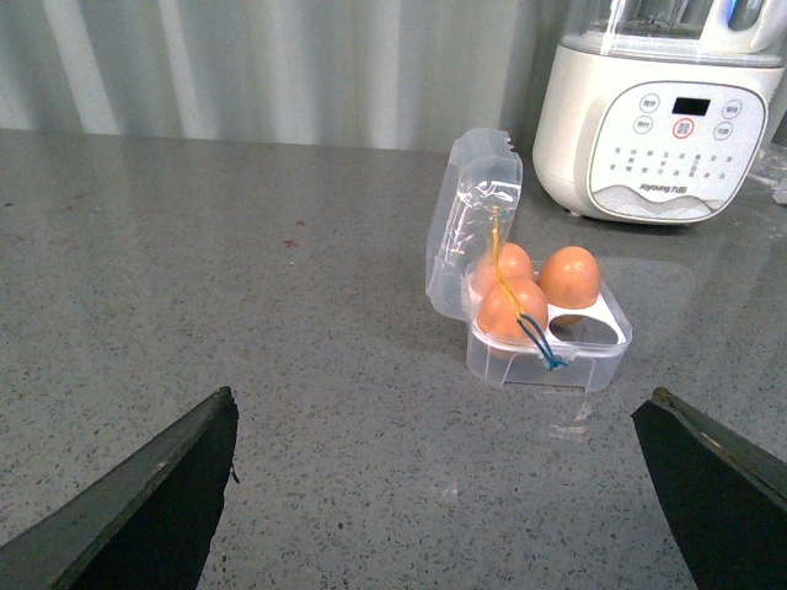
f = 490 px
Question: distance left right from fingers to the egg located at column 498, row 312, in m? Just the number. Count right as positive.
Answer: 0.055

Question: In the direction the gripper is pointing, how far off is the egg located at column 498, row 312, in m? Just the number.
Answer: 0.174

